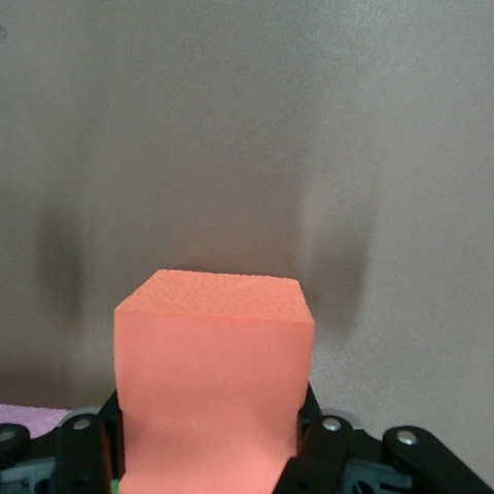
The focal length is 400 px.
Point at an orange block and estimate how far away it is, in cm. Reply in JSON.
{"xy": [214, 347], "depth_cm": 11.4}
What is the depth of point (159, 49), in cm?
16.8
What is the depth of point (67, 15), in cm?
16.9
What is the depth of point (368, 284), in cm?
17.2
